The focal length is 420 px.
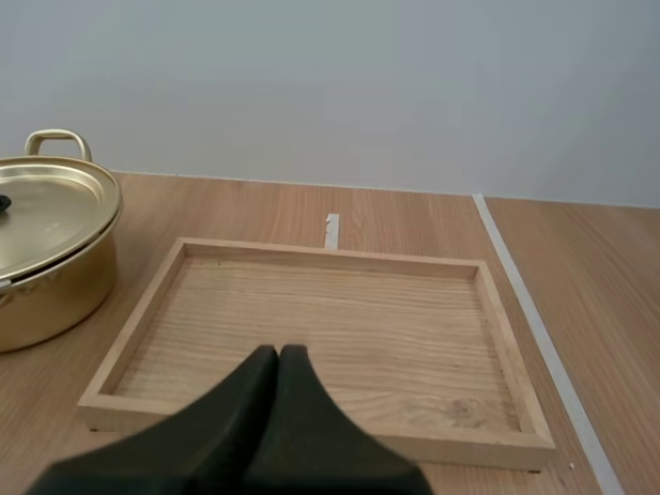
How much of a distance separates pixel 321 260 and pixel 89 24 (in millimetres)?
318

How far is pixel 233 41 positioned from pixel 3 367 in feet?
1.071

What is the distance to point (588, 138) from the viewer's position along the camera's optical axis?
0.431m

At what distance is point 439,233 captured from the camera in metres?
0.414

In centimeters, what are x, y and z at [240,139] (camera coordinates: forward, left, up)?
(45.3, 9.8, 11.8)

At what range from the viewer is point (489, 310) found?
1.007 feet

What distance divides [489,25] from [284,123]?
0.706 feet

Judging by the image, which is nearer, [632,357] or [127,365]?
[127,365]

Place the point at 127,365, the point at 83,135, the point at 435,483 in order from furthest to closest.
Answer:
1. the point at 83,135
2. the point at 127,365
3. the point at 435,483

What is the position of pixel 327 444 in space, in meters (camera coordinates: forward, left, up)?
(0.062, 0.000, -0.030)

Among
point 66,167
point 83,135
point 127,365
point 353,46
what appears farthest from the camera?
point 83,135

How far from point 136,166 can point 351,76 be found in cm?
26.7

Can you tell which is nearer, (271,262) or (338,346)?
(338,346)

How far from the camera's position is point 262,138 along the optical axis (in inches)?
17.76

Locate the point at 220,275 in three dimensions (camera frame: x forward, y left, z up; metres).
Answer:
(0.336, 0.089, -0.023)

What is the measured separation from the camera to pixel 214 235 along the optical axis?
1.292ft

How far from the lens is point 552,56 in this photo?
0.386 meters

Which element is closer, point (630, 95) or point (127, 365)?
point (127, 365)

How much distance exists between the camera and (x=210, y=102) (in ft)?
1.411

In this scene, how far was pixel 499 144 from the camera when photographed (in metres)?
0.440

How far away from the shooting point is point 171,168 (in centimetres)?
47.9

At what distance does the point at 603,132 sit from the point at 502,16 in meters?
0.165

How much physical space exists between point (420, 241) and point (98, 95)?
1.201ft
